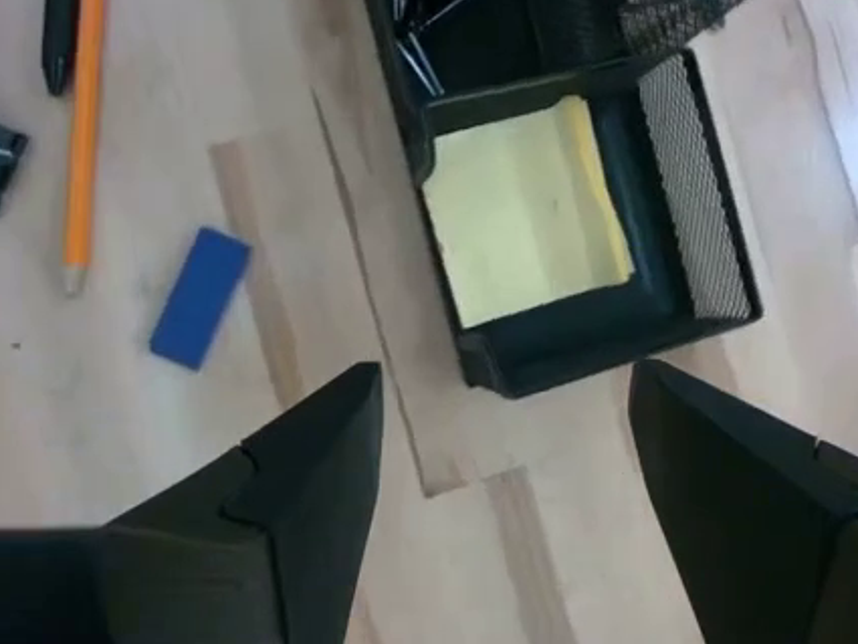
Hauling the small blue eraser-like block at pixel (212, 269) over to the pencil at pixel (79, 227), which side of the small blue eraser-like block at pixel (212, 269) is the trailing side, right or left? right
A cursor meant for the small blue eraser-like block at pixel (212, 269) was placed on the pencil at pixel (79, 227) by mistake. Which direction, as seen in this photo, corrects it: right or left? right
